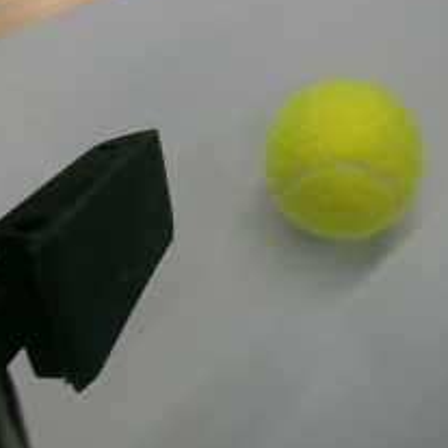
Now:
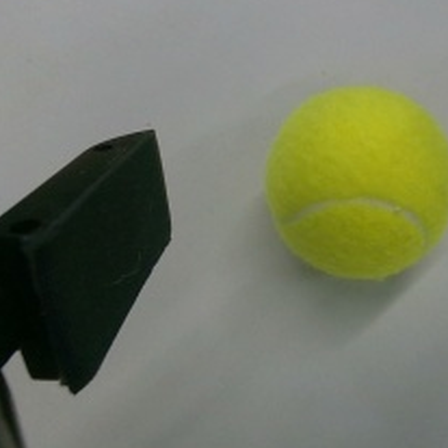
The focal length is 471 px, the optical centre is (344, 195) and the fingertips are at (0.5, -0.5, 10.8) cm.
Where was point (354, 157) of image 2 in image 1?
[333, 132]
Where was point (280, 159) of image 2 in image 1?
[274, 140]
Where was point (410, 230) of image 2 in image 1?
[382, 190]
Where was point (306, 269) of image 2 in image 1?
[300, 235]
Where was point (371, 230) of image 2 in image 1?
[350, 190]
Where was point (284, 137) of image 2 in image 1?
[277, 123]
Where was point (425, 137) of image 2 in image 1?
[390, 114]
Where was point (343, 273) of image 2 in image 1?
[330, 233]
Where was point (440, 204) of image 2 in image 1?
[407, 169]
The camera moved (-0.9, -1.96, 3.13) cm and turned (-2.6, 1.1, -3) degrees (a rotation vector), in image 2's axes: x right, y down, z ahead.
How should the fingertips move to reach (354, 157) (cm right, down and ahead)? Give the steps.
Same point in image 1: (333, 132)
Lens distortion: small
Without the rotation = (333, 132) rotated by (2.6, -1.1, 3) degrees = (328, 109)
Shift in y = 109 − 157 = -48 px
Pixels from centre = 109 − 195 = -86 px
Depth = (focal length × move down − pixels from centre × move ahead) ÷ shift = (471 × (-1.96) − (-86) × 3.13) ÷ (-48) = (-923.16 − (-269.18)) ÷ (-48) = -653.98 ÷ (-48) = 13.6 cm
Right of the camera = (x − centre x) × depth ÷ focal length = (354 − 344) × 13.6 ÷ 471 = 0.3 cm
Down from the camera = (y − centre y) × depth ÷ focal length = (157 − 195) × 13.6 ÷ 471 = -1.1 cm
From the fingertips = (right, down, depth) − fingertips = (0.3, -1.1, 13.6) − (0.5, -0.5, 10.8) = (-0.2, -0.6, 2.8) cm
Would the fingertips close on that exact spot? no
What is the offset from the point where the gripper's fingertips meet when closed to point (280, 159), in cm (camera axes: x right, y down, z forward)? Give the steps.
Same point in image 1: (274, 140)
Lens distortion: small
Without the rotation = (274, 140) rotated by (2.6, -1.1, 3) degrees = (268, 114)
Shift in y = 114 − 159 = -45 px
Pixels from centre = 114 − 195 = -81 px
Depth = (focal length × move down − pixels from centre × move ahead) ÷ shift = (471 × (-1.96) − (-81) × 3.13) ÷ (-45) = (-923.16 − (-253.53)) ÷ (-45) = -669.63 ÷ (-45) = 14.9 cm
Right of the camera = (x − centre x) × depth ÷ focal length = (280 − 344) × 14.9 ÷ 471 = -2.0 cm
Down from the camera = (y − centre y) × depth ÷ focal length = (159 − 195) × 14.9 ÷ 471 = -1.1 cm
From the fingertips = (right, down, depth) − fingertips = (-2.0, -1.1, 14.9) − (0.5, -0.5, 10.8) = (-2.5, -0.6, 4.1) cm
Would the fingertips close on that exact spot? no
